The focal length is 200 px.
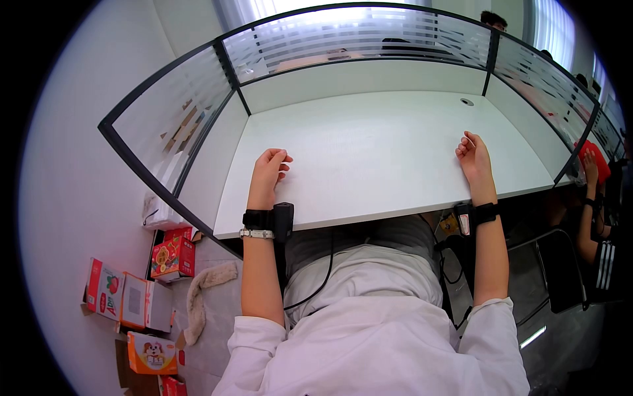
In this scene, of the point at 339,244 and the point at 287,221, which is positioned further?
the point at 339,244

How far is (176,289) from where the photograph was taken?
1.197 m

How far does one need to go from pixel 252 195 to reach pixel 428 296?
406 mm

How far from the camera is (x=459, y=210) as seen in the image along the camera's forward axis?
0.347 meters

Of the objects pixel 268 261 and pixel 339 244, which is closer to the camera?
pixel 268 261

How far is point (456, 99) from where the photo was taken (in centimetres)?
59.2

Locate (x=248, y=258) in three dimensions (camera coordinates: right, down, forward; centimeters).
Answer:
(-14.3, 8.3, 33.9)

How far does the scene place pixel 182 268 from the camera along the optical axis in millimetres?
1098

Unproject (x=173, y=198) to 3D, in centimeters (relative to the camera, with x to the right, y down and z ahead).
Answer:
(-28.9, -2.6, 29.9)

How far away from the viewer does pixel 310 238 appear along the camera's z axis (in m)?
0.541

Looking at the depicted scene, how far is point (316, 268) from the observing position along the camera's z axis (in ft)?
1.469

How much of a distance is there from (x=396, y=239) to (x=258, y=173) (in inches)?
14.19

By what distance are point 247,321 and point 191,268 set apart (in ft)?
4.158

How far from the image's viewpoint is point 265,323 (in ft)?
0.981

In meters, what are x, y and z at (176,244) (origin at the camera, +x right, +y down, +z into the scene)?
(-1.105, 0.235, 1.158)

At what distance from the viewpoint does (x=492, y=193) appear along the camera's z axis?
1.011 feet

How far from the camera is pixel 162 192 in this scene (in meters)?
0.275

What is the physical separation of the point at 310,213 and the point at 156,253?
1.400 metres

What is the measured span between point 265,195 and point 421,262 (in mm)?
373

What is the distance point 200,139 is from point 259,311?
0.405 m
